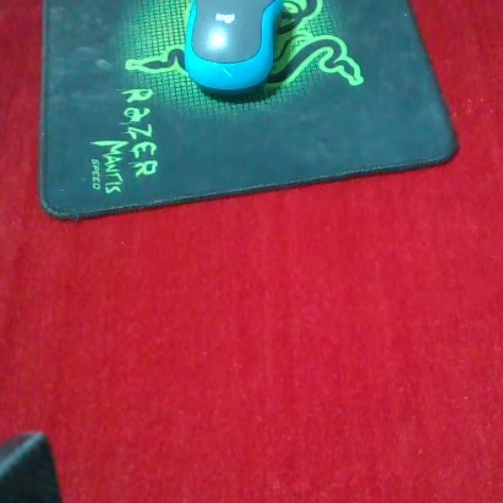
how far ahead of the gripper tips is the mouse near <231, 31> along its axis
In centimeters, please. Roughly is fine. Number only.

37

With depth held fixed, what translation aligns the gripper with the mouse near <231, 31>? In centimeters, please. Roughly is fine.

7 left, 5 up

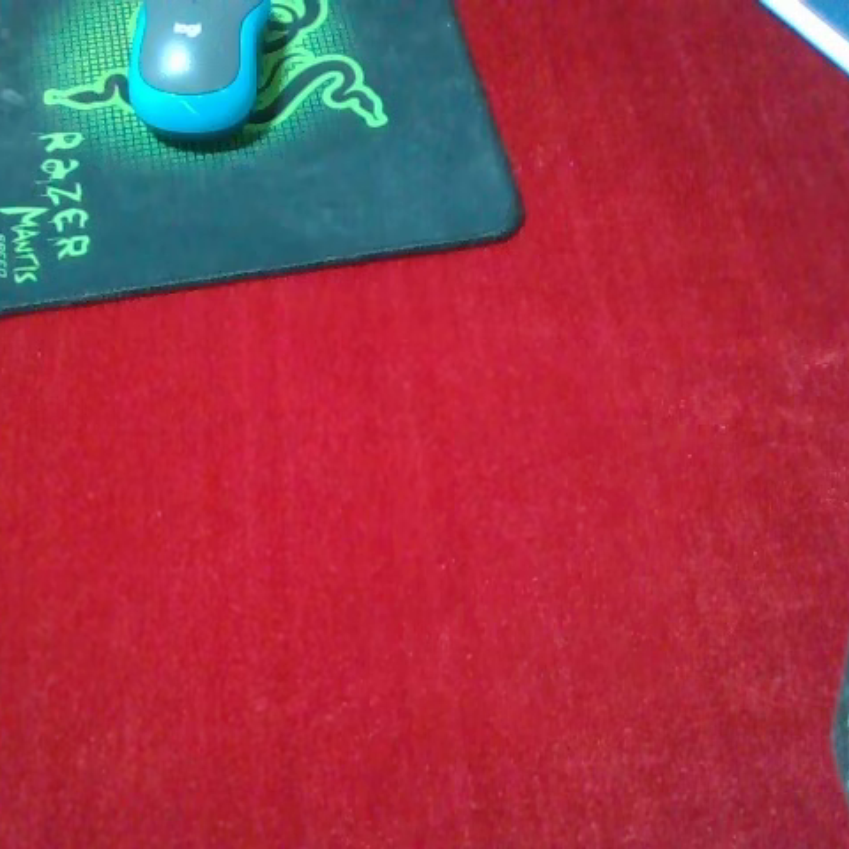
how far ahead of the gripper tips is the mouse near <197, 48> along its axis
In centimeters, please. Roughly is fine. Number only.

37

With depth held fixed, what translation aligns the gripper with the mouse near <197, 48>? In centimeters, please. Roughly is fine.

7 left, 5 up

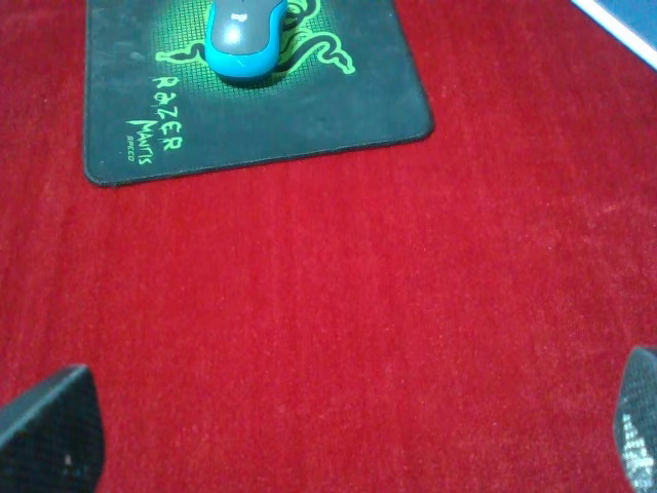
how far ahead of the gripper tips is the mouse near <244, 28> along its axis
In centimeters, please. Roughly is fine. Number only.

37

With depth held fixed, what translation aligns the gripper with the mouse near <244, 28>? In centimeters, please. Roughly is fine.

7 left, 5 up

